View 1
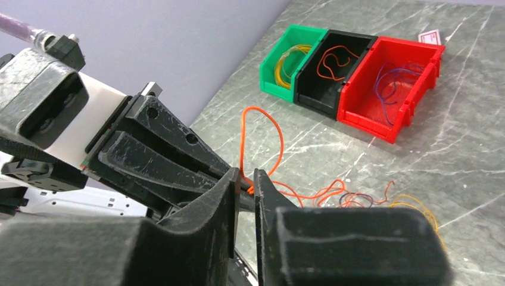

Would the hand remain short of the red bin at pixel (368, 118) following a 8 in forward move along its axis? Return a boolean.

True

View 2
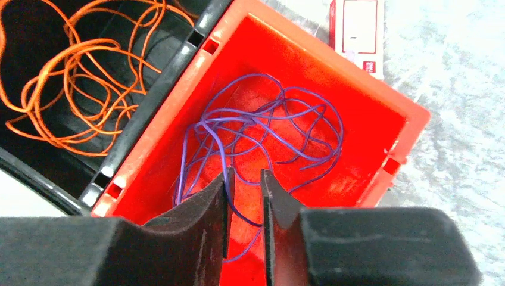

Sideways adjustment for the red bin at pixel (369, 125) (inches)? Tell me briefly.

2.9 in right, approximately.

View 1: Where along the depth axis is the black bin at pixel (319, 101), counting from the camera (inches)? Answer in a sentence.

I'd estimate 22.0 in.

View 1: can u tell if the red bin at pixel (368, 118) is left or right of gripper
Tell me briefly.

Right, no doubt.

